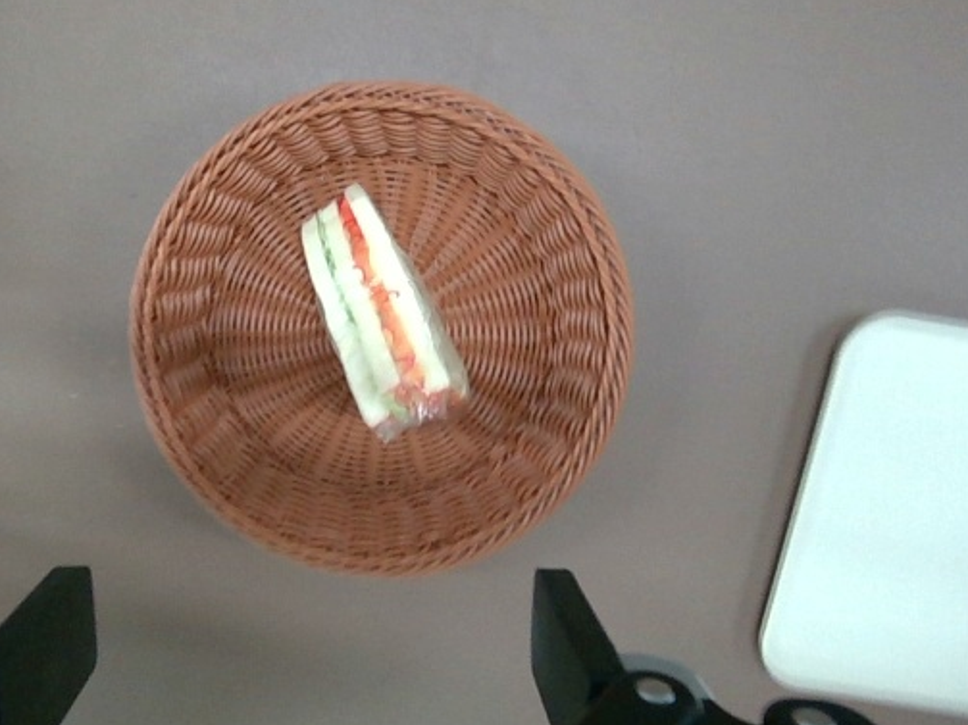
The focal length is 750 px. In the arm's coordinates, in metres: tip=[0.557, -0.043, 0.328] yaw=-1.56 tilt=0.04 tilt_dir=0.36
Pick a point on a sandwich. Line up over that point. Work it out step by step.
Sandwich: pixel (382, 310)
Where the gripper would land: (352, 393)
Gap right in the picture: about 0.014 m
Gap up in the picture: about 0.039 m
Picture right, in the arm's axes = (cos(yaw), sin(yaw)) = (cos(-1.56), sin(-1.56)) = (0.011, -1.000)
Picture up, in the arm's axes = (-sin(yaw), cos(yaw)) = (1.000, 0.011)
Move = gap right * picture right + gap up * picture up = 0.014 * (0.011, -1.000) + 0.039 * (1.000, 0.011) = (0.039, -0.014) m
New position = tip + move = (0.557, -0.043) + (0.039, -0.014) = (0.596, -0.057) m
Distance to move = sqrt(0.039^2 + (-0.014)^2) = 0.041 m
Lined up before moving (within 0.02 m)? 0.041 >= 0.02, so no
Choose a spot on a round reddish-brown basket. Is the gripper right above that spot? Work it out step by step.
Round reddish-brown basket: pixel (216, 447)
Where the gripper would land: (352, 393)
Gap right in the picture: about -0.090 m
Gap up in the picture: about -0.053 m
Picture right, in the arm's axes = (cos(yaw), sin(yaw)) = (cos(-1.56), sin(-1.56)) = (0.011, -1.000)
Picture up, in the arm's axes = (-sin(yaw), cos(yaw)) = (1.000, 0.011)
Move = gap right * picture right + gap up * picture up = -0.090 * (0.011, -1.000) + (-0.053) * (1.000, 0.011) = (-0.054, 0.089) m
New position = tip + move = (0.557, -0.043) + (-0.054, 0.089) = (0.503, 0.046) m
Distance to move = sqrt((-0.054)^2 + 0.089^2) = 0.104 m
Lined up (within 0.02 m)? 0.104 >= 0.02, so no
